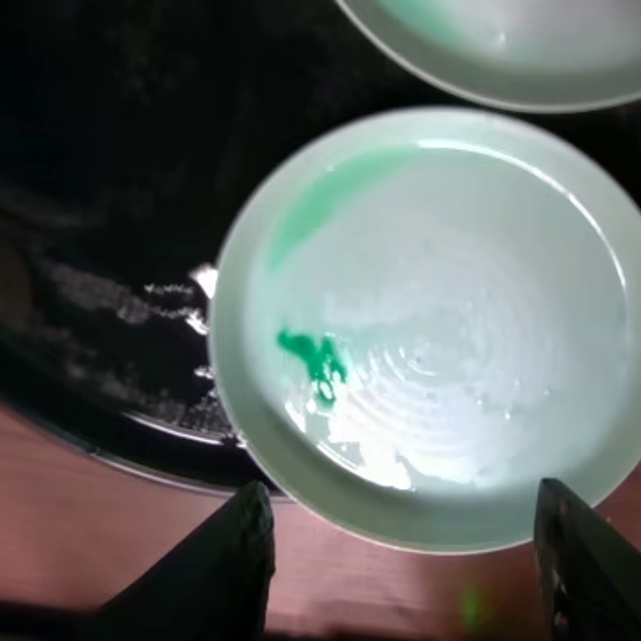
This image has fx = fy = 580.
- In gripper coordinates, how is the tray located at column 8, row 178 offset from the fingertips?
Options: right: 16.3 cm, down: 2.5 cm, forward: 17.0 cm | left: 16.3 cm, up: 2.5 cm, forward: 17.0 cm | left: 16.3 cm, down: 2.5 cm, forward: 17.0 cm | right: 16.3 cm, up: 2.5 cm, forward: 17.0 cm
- left: 16.3 cm, up: 2.5 cm, forward: 17.0 cm
